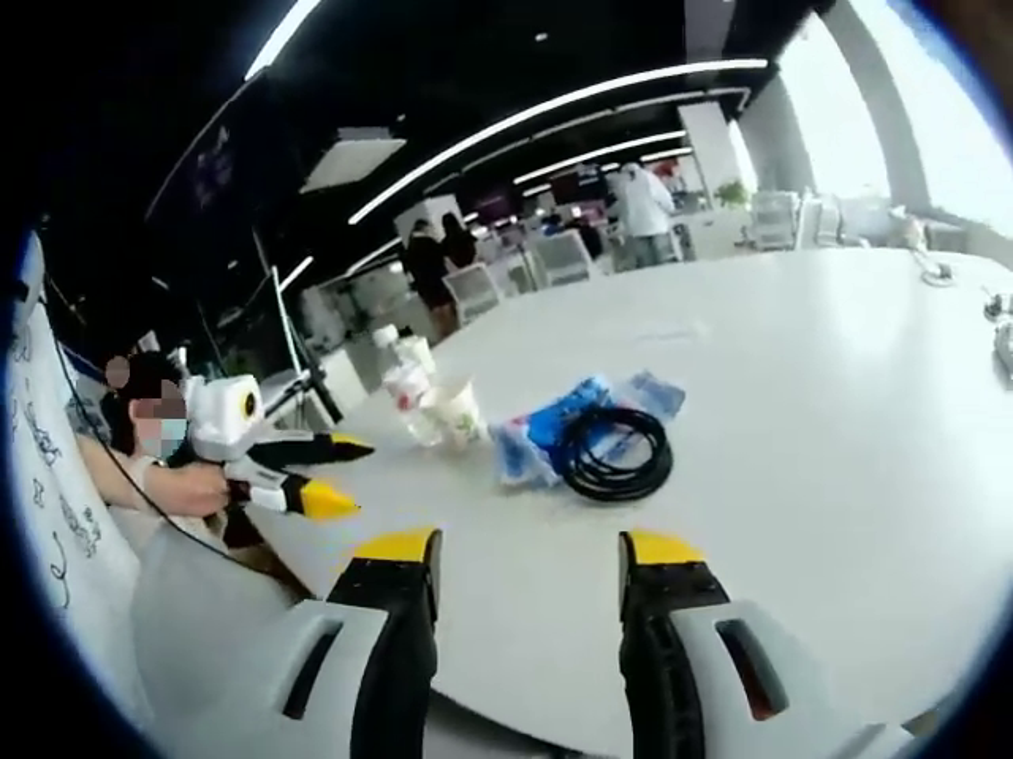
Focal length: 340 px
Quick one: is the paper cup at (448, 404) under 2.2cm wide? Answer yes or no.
No.
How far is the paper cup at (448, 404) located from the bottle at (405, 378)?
8.6cm.
